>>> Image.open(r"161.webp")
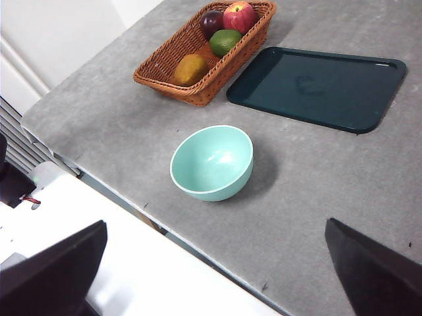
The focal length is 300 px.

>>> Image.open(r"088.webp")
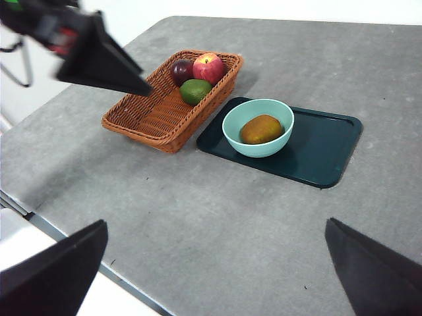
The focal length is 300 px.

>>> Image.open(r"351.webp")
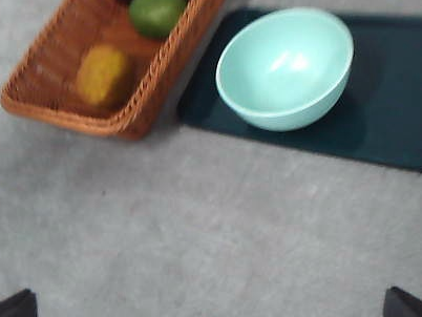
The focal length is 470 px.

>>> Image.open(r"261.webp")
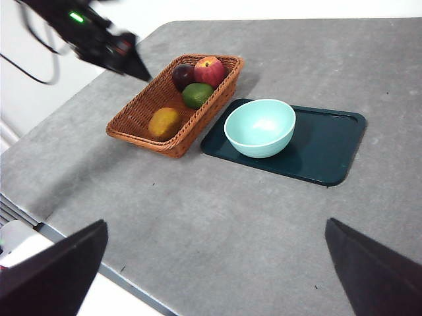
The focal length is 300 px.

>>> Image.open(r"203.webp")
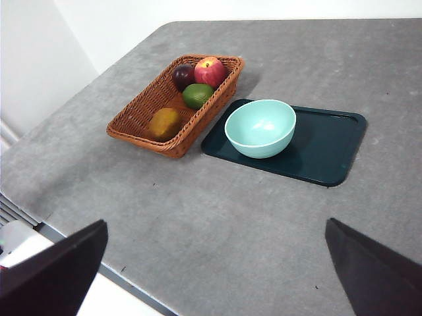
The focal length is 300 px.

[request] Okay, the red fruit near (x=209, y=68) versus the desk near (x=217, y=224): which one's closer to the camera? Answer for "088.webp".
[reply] I'd say the desk.
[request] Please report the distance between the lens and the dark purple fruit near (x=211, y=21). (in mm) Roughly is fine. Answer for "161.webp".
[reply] 638 millimetres.
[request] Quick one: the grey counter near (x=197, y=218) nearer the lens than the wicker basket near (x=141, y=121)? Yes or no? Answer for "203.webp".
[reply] Yes.
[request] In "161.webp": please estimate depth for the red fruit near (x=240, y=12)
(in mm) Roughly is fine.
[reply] It's about 596 millimetres away.
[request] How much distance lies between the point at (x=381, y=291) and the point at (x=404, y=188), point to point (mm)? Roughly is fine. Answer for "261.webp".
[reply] Looks like 387 millimetres.
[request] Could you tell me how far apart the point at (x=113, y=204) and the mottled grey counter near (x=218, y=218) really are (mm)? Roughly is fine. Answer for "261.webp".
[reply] It comes to 207 millimetres.
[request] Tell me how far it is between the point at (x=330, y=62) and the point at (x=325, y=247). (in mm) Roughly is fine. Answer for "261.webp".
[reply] Best guess: 433 millimetres.
